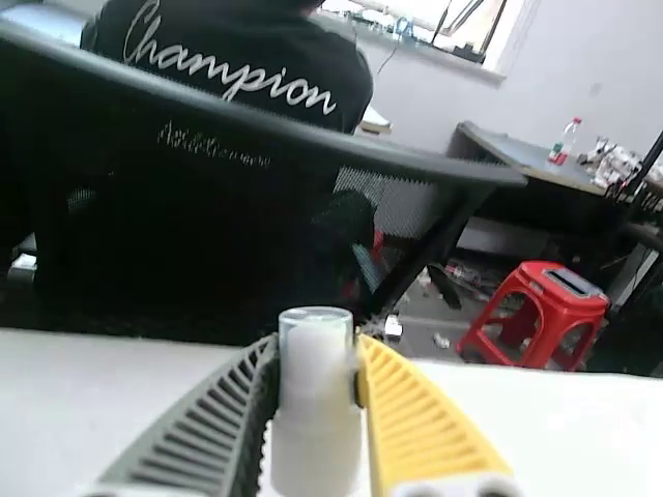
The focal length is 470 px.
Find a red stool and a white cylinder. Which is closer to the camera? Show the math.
Red stool: at (563, 302), depth: about 153.9 cm
White cylinder: at (316, 425), depth: about 12.3 cm
Comparison: 12.3 < 153.9
Closer to the camera: white cylinder
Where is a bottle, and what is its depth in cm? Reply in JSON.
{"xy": [560, 150], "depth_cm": 183.9}
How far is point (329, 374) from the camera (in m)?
0.122
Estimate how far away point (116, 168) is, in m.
0.444
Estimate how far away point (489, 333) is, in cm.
189.0
